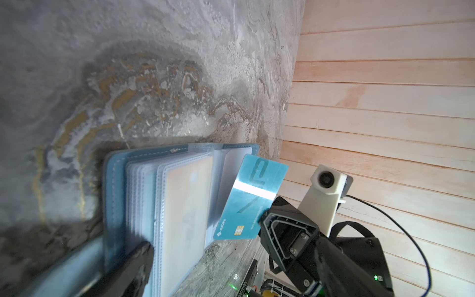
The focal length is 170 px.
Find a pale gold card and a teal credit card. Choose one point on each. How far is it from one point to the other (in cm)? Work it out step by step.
Pale gold card: at (187, 200), depth ≈ 11.9 cm
Teal credit card: at (252, 197), depth ≈ 15.9 cm
Offset across the image ≈ 5.2 cm
Depth offset = 15.9 − 11.9 = 4.0 cm
Total distance = √(offset across the image² + depth offset²) = √(5.2² + 4.0²) = 6.6 cm
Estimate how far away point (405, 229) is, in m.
0.50
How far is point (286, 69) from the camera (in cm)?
38.1
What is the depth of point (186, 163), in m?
0.11
